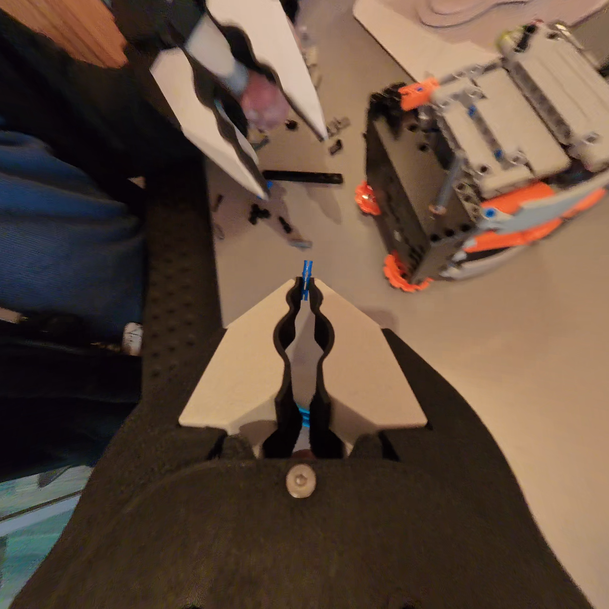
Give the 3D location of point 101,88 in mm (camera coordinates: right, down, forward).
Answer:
(-221, -234, 278)

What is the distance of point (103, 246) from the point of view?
0.264 metres

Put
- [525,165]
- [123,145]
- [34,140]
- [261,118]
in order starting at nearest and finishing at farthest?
1. [525,165]
2. [261,118]
3. [34,140]
4. [123,145]

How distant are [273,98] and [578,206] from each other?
0.206 metres

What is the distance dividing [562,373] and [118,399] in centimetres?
37.4

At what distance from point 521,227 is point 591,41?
9.85 inches

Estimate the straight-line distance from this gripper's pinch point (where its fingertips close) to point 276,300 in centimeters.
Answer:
4.6

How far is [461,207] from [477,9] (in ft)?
0.968

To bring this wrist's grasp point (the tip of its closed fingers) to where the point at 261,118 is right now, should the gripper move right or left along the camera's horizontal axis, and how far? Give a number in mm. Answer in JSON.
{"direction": "left", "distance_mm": 35}

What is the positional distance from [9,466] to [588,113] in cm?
41.7

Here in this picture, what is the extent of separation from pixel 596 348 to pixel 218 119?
28.0cm

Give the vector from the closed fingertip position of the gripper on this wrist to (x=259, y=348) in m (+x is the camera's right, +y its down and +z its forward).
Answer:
(-0.015, 0.030, -0.067)

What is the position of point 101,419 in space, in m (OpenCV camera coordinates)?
(-0.199, 0.113, 0.251)

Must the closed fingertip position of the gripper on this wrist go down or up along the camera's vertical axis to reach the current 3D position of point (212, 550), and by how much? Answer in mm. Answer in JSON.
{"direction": "down", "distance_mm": 54}

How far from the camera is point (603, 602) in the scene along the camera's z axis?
14.1 cm

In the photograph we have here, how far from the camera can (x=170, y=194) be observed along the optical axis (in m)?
0.334

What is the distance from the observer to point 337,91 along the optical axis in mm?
309

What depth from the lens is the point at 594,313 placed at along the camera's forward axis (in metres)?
0.175

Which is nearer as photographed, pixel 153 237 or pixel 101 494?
pixel 101 494

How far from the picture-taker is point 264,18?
126 mm

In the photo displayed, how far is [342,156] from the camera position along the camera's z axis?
11.06 inches

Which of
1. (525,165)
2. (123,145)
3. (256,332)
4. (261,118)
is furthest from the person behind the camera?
(123,145)

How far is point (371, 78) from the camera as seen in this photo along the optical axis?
29.5cm

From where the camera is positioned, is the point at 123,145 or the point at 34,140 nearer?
the point at 34,140

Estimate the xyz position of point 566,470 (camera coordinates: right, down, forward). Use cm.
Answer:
(16.4, 10.4, 16.0)

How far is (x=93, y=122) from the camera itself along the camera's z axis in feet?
0.945

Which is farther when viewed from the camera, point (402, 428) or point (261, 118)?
point (261, 118)
